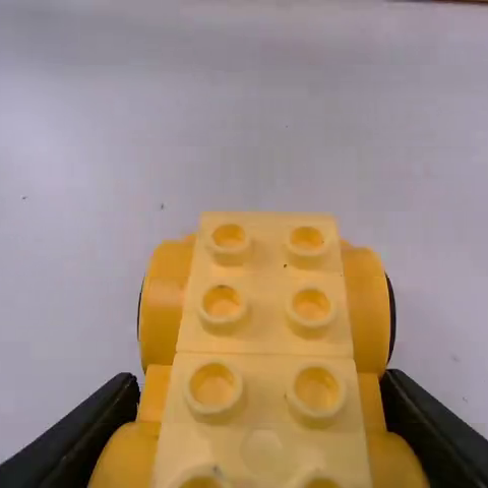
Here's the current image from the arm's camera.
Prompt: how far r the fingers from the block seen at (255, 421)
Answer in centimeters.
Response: The gap between the jaw tips and the block seen at (255, 421) is about 3.6 cm.

